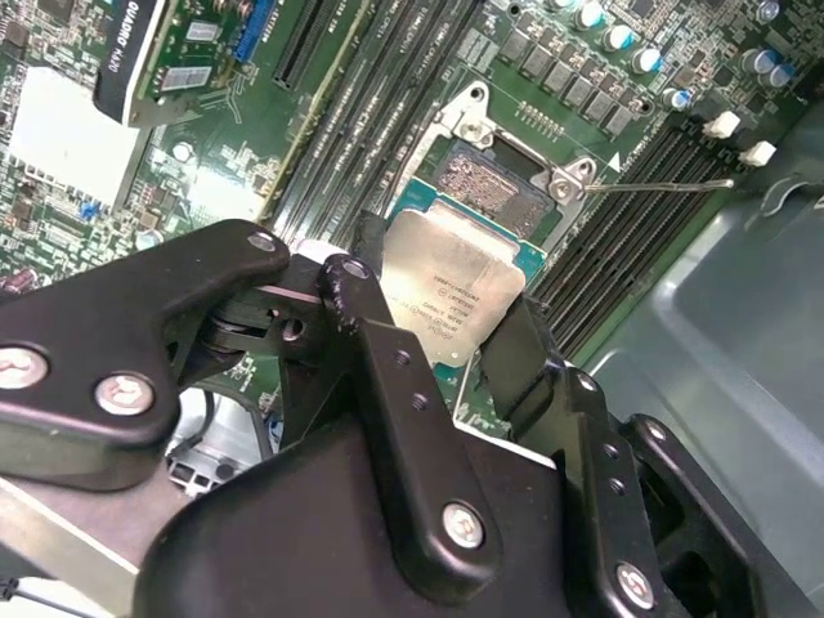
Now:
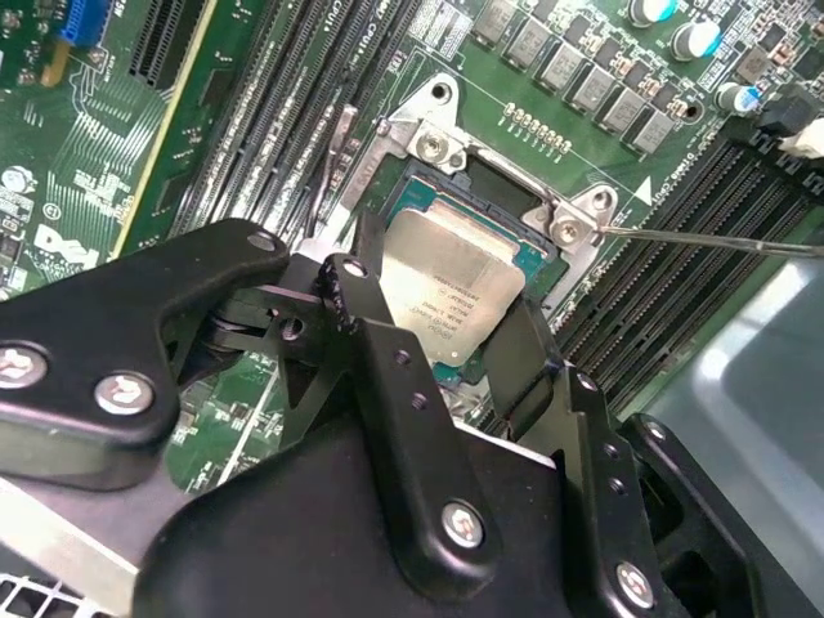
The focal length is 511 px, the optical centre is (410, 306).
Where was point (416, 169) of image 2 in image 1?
[459, 145]
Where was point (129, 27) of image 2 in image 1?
[271, 49]
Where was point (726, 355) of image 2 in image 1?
[677, 283]
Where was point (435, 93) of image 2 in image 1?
[473, 94]
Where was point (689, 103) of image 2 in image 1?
[643, 102]
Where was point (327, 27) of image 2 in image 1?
[402, 50]
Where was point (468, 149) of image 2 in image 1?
[494, 132]
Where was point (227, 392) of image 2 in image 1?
hidden
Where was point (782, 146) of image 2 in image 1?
[703, 130]
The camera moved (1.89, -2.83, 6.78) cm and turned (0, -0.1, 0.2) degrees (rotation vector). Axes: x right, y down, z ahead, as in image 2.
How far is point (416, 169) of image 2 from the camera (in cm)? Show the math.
Match in image 1: (459, 145)
Lens distortion: small
With the camera's turn undone = (459, 145) rotated by (0, 0.1, -0.2) degrees = (459, 145)
Parallax in x = 459 − 416 = 43 px
Pixels from centre = 459 − 410 = 49 px
Depth = (focal length × move right − pixels from centre × move ahead) ÷ parallax = (511 × 1.89 − 49 × 6.78) ÷ 43 = (965.79 − 332.22) ÷ 43 = 633.57 ÷ 43 = 14.7 cm
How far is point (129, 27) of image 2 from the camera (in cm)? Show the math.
Match in image 1: (271, 49)
Lens distortion: small
With the camera's turn undone = (271, 49) rotated by (0, 0.1, -0.2) degrees = (271, 50)
Parallax in x = 271 − 129 = 142 px
Pixels from centre = 271 − 410 = -139 px
Depth = (focal length × move right − pixels from centre × move ahead) ÷ parallax = (511 × 1.89 − (-139) × 6.78) ÷ 142 = (965.79 − (-942.42)) ÷ 142 = 1908.21 ÷ 142 = 13.4 cm
